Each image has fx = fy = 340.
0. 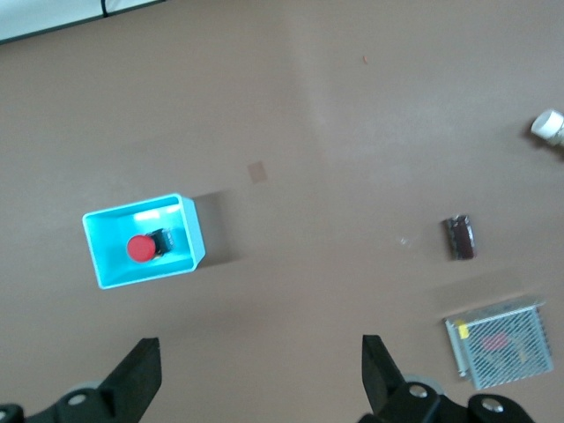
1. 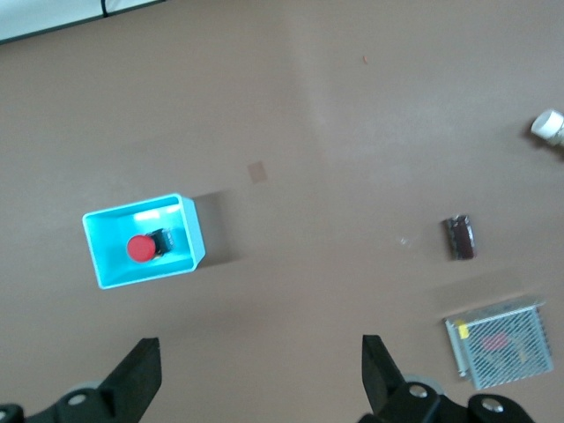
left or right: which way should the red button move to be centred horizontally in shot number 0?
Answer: Right.
